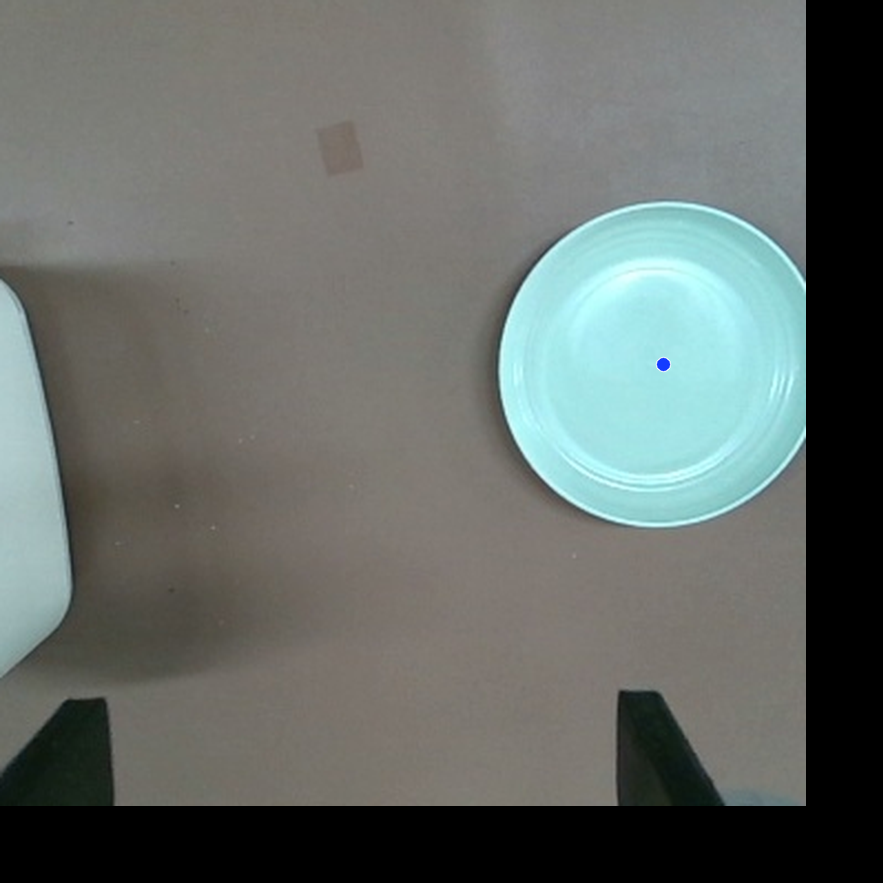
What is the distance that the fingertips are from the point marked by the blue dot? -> Estimated at 16 inches.
